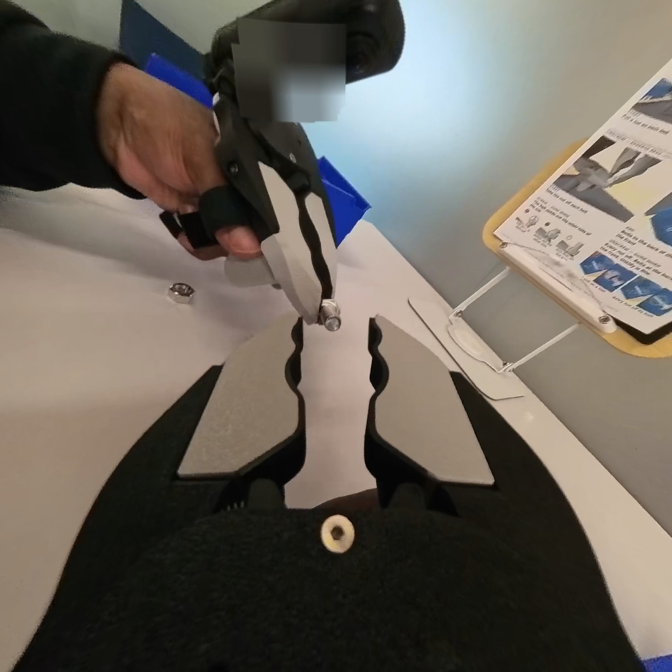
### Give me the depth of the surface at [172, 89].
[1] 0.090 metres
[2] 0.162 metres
2

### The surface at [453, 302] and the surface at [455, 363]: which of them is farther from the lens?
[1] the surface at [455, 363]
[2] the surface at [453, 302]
2

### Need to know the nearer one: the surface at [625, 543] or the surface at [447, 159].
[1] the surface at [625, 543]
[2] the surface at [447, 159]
1

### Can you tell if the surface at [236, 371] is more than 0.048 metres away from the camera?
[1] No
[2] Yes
2

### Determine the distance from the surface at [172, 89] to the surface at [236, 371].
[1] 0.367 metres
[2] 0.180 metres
2

